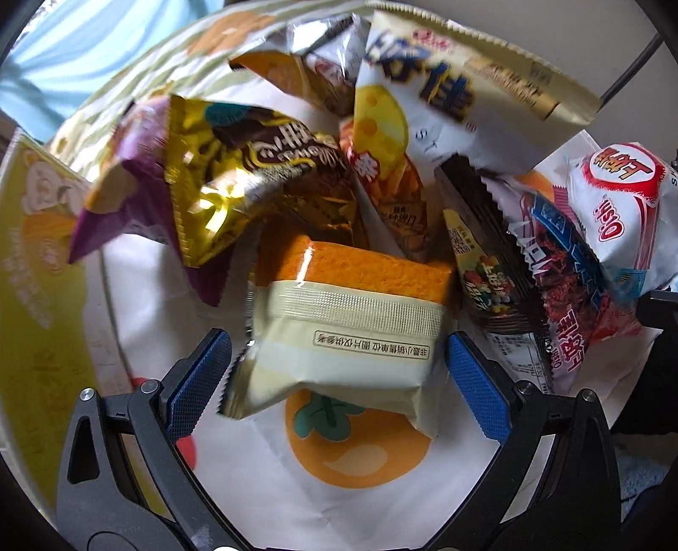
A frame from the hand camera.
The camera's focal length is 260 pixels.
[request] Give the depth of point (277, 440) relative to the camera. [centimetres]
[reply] approx. 11.7 cm
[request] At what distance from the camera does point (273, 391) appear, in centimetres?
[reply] approx. 8.8 cm
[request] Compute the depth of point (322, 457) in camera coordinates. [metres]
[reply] approx. 0.120 m
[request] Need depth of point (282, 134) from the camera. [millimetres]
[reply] approx. 114 mm
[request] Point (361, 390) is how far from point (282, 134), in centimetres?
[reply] approx. 11.8 cm
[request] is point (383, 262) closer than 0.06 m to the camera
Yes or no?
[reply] no
